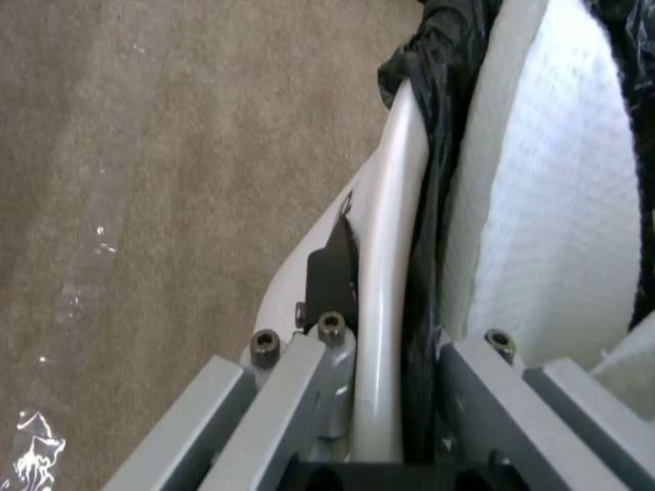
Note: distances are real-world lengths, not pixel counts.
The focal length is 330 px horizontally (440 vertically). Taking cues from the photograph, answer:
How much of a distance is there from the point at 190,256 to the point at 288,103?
0.302 meters

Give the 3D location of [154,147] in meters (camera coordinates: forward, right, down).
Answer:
(0.535, -0.277, -0.117)

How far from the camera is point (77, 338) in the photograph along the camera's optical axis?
0.419m

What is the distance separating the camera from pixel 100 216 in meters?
0.473

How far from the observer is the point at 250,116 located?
2.031 ft

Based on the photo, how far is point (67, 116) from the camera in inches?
19.75

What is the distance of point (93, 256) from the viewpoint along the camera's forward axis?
0.455 m

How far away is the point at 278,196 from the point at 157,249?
0.665 feet

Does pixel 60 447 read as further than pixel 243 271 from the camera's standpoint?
No

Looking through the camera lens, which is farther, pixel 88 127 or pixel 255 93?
pixel 255 93

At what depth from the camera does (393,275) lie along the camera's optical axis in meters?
0.093

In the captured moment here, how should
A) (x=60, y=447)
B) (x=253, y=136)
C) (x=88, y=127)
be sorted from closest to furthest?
(x=60, y=447) < (x=88, y=127) < (x=253, y=136)

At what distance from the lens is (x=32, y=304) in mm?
414

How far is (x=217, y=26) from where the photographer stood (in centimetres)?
65.8

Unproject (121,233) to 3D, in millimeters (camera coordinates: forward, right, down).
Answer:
(477, -294, -12)

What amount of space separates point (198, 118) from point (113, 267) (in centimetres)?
23.3

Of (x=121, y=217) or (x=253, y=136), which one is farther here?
(x=253, y=136)

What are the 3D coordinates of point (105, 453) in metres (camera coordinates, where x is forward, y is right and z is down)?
(0.394, -0.263, 0.187)

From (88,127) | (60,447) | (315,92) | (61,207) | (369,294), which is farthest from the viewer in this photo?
(315,92)

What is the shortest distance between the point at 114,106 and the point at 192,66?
0.476ft

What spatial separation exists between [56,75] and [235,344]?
42.1cm

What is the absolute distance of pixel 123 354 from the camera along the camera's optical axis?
43.1 cm
